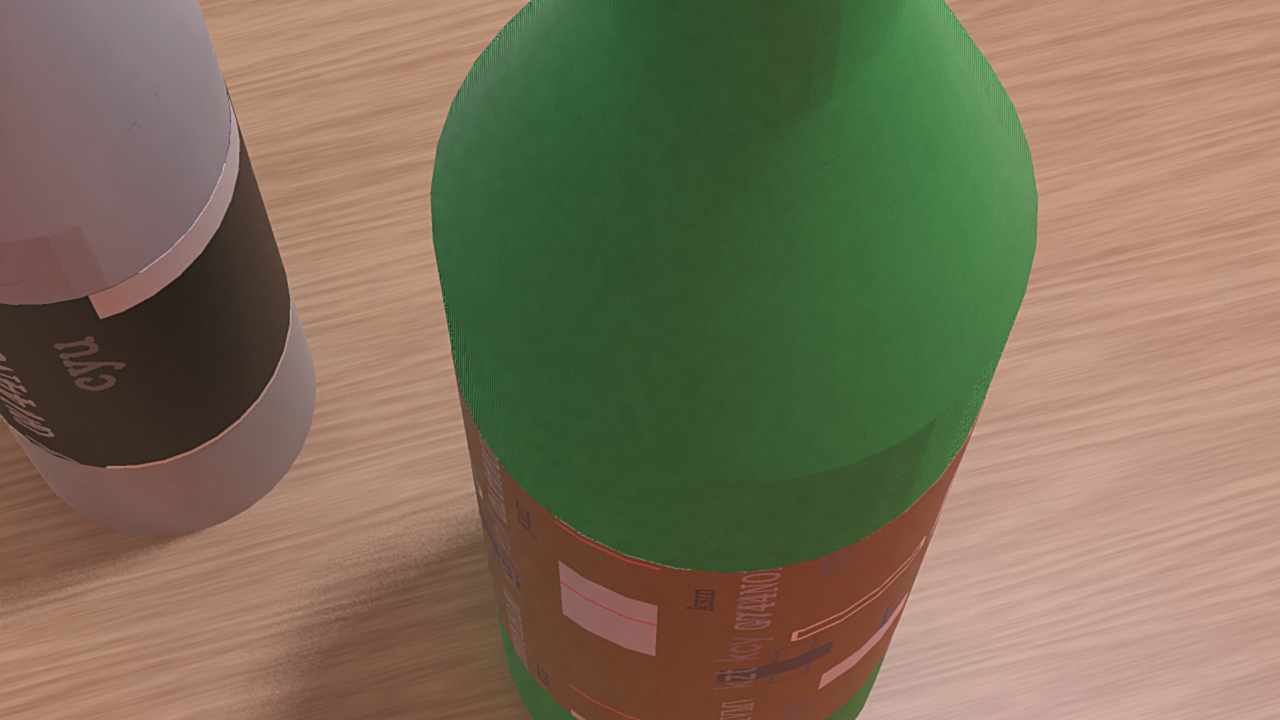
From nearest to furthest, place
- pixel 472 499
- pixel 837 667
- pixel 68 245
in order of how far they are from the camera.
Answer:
pixel 68 245 → pixel 837 667 → pixel 472 499

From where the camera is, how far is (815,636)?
35.7 centimetres

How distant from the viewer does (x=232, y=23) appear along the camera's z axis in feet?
1.703

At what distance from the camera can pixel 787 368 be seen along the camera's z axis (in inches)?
10.62

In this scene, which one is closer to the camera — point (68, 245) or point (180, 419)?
point (68, 245)

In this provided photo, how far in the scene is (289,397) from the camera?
0.460 meters

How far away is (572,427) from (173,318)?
0.418 feet

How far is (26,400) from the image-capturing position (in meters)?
0.411

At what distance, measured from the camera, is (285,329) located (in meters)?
0.444

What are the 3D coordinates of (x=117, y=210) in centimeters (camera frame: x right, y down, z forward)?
(-7.7, -2.2, 35.1)

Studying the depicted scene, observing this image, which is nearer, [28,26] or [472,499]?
[28,26]

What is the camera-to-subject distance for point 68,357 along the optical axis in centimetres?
38.8

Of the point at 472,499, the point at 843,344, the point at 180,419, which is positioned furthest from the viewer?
the point at 472,499

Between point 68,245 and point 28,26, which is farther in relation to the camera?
point 68,245

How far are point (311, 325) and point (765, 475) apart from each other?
22.7cm

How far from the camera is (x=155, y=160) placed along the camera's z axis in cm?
35.0

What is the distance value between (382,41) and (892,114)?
0.924 ft

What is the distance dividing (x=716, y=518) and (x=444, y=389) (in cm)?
19.8

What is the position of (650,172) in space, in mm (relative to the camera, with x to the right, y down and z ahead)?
(1, -20, 253)

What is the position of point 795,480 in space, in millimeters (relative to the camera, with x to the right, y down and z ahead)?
(19, 14, 284)

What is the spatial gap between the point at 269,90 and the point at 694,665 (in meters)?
0.205

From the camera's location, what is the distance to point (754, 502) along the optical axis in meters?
0.290

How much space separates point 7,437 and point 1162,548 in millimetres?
234
